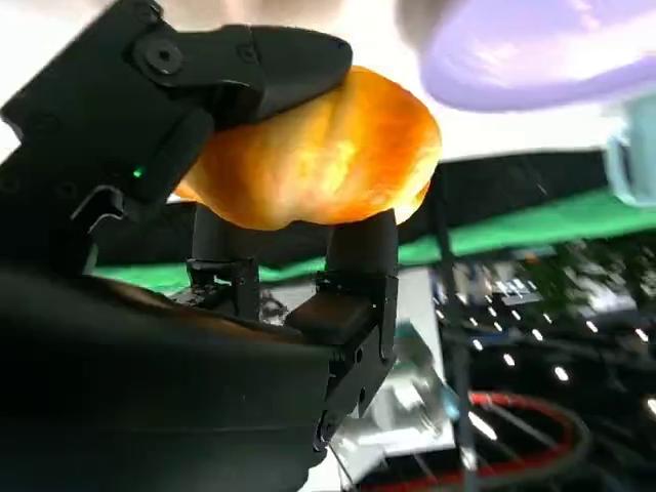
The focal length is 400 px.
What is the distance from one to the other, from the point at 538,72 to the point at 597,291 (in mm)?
4526

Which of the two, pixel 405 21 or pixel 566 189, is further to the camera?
pixel 566 189

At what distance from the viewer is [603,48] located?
0.224 m

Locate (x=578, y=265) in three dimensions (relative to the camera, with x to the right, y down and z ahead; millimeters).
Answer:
(2496, 163, 3975)

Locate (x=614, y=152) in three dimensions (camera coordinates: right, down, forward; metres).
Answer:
(0.256, -0.087, 0.355)

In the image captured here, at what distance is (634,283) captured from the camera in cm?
384.0

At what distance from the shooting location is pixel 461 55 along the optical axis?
20.0 centimetres

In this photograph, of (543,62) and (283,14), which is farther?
(543,62)

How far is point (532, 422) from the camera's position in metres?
4.595

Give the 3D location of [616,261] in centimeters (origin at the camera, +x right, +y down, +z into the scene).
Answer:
(279.1, 11.9, 385.0)

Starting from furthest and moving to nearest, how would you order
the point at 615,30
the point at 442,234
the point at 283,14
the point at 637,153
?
1. the point at 442,234
2. the point at 637,153
3. the point at 615,30
4. the point at 283,14

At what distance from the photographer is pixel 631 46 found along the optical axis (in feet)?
0.743

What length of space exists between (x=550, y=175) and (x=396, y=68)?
2.218 feet

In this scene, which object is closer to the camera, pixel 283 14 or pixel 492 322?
pixel 283 14

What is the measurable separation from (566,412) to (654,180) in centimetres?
519.5

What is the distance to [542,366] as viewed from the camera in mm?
4759

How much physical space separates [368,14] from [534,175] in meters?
0.710

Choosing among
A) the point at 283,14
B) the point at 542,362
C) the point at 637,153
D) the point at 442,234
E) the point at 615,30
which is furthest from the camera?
the point at 542,362

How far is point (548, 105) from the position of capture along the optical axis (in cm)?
25.6

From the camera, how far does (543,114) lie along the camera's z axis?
13.81 inches

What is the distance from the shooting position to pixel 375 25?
0.181 metres

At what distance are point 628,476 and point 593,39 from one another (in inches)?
206.60

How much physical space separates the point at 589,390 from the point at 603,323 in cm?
76.5
